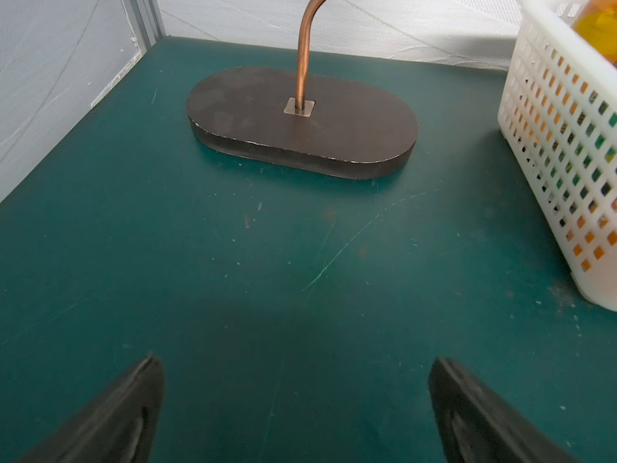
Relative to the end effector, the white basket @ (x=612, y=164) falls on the right.
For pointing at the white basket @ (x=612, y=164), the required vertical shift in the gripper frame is up.
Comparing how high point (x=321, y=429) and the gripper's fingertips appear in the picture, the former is lower.
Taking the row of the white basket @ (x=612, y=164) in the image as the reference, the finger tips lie below it.
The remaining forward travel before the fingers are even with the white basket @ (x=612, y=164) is 83 mm.
